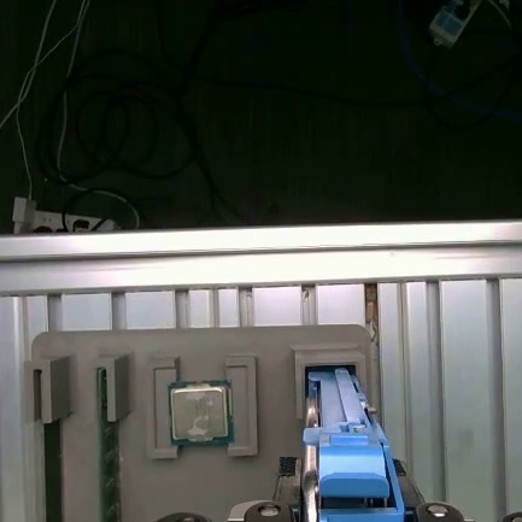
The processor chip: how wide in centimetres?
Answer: 3.6 cm
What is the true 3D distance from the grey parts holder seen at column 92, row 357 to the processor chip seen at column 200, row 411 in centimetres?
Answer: 7.6 cm
